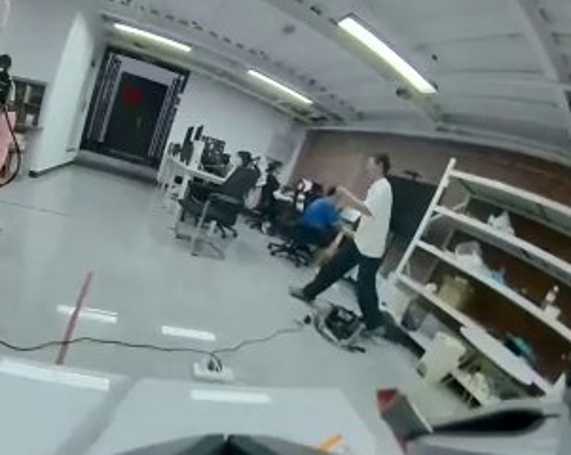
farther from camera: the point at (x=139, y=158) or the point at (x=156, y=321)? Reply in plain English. It would be the point at (x=139, y=158).
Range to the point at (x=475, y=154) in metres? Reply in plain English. It's about 3.60 m away.
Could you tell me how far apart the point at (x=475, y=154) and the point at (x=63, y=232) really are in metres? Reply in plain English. Approximately 4.65 m.
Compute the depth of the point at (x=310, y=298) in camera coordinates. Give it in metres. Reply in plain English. Estimated at 2.80 m.
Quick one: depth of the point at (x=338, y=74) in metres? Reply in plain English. 4.44 m.
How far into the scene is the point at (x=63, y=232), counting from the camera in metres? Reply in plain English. About 1.89 m.
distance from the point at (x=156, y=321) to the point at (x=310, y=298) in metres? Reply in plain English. ~1.72 m
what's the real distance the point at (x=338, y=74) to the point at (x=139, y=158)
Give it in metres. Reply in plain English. Around 3.82 m, point to point.
